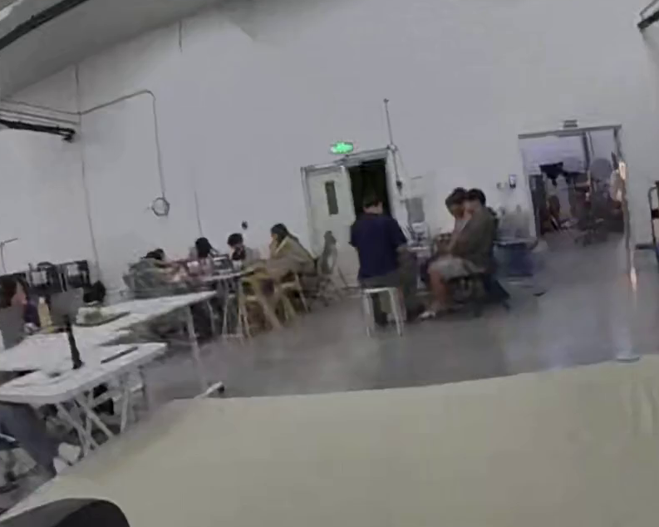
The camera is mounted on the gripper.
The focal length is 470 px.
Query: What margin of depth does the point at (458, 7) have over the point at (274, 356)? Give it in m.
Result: 2.39
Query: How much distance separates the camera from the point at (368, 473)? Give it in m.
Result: 1.05
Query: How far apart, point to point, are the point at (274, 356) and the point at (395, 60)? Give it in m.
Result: 5.10
